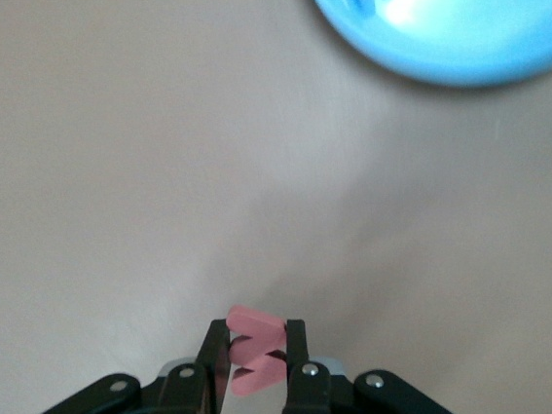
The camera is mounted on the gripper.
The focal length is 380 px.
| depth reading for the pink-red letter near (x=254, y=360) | 6.0 inches |
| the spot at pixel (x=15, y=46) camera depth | 10.4 inches |
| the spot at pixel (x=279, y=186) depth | 9.6 inches |
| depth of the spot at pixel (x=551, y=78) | 8.3 inches |
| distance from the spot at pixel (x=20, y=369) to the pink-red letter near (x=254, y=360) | 9.5 inches |
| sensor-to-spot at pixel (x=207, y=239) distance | 10.1 inches |
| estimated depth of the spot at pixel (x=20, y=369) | 11.5 inches |
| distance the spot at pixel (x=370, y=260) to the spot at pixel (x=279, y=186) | 2.9 inches |
